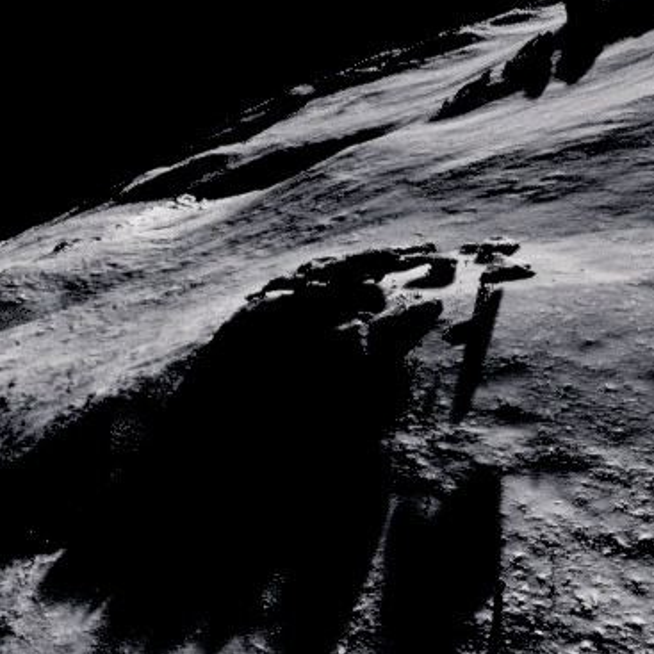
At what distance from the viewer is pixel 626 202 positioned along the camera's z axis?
13.4 m

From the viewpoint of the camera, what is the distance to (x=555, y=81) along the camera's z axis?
1433 inches

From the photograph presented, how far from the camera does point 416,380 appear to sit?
9.46 m

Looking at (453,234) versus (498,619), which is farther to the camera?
(453,234)

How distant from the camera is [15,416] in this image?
55.0 ft

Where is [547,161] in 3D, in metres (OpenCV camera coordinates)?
(7.51, -5.65, 18.38)

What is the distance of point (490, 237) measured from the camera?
13800 mm

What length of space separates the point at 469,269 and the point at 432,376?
4.16m

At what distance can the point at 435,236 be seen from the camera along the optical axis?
53.8ft

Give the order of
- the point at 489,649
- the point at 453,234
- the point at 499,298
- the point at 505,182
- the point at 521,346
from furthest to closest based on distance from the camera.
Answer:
1. the point at 505,182
2. the point at 453,234
3. the point at 499,298
4. the point at 521,346
5. the point at 489,649

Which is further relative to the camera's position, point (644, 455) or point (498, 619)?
point (644, 455)

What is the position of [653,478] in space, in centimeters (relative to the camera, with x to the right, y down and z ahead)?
(393, 181, 661)

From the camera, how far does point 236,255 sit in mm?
25353

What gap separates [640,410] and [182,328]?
42.7ft

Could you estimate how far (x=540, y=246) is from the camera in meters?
13.0

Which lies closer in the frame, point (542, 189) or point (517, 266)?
point (517, 266)

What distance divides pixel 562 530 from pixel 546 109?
26.6 metres

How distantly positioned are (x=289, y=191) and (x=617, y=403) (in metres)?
28.2

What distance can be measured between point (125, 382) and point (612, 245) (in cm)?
1115

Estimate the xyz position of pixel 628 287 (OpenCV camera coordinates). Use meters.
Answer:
(5.52, -0.74, 9.91)

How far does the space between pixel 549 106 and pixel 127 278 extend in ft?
79.7

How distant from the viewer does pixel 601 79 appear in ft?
100

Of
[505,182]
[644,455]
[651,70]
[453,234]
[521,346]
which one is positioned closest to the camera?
[644,455]
